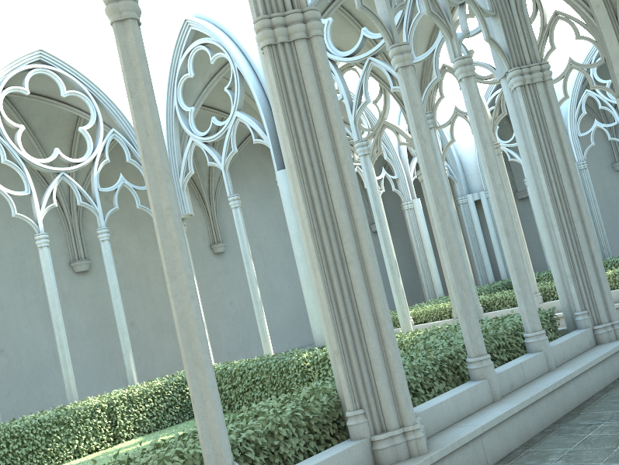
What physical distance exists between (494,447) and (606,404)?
1783 mm

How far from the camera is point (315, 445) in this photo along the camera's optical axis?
5.47m

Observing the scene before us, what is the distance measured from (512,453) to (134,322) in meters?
14.0

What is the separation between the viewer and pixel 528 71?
9063mm

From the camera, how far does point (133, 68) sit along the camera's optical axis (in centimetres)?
460

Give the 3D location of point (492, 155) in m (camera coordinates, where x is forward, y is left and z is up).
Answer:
(7.92, -2.11, 0.89)

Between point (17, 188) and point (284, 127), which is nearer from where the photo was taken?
point (284, 127)

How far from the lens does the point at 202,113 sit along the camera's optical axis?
19741 mm

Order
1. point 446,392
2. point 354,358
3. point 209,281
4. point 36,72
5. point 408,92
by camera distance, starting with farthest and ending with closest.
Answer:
point 209,281, point 36,72, point 408,92, point 446,392, point 354,358

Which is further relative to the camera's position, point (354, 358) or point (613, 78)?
point (613, 78)

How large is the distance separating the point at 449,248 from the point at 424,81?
375 inches

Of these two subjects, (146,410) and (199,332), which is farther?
(146,410)

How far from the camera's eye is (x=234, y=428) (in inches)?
202

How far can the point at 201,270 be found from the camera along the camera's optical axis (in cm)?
2053

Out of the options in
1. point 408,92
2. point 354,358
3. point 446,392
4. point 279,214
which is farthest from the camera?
point 279,214

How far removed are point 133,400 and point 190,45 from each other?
6980 millimetres

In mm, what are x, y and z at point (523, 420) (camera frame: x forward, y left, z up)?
(6422, -1987, -1745)

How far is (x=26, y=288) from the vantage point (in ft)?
54.6

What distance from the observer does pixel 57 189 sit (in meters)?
17.4

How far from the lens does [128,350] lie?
531 inches

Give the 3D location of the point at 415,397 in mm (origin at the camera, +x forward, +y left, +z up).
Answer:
(6512, -997, -1558)

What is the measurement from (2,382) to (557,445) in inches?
531

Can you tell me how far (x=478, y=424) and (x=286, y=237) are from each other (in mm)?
17736
